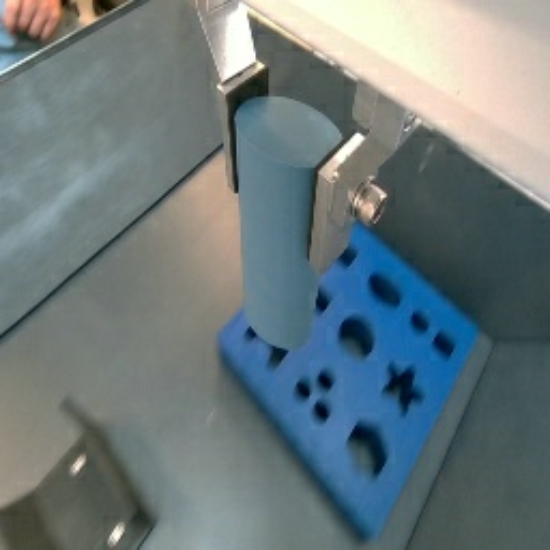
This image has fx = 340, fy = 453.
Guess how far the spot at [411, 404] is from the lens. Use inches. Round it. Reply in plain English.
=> Close to 14in.
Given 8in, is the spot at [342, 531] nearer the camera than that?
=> no
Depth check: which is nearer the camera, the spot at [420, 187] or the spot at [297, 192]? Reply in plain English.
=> The spot at [297, 192] is in front.
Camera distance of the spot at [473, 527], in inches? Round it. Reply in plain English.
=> Roughly 13in from the viewpoint.
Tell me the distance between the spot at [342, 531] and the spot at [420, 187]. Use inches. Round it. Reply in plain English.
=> Close to 13in.
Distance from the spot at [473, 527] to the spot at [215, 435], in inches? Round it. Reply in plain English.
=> approx 11in
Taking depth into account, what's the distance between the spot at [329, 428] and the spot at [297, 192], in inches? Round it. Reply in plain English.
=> Approximately 11in.
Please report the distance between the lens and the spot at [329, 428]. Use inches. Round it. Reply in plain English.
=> Depth: 14in.
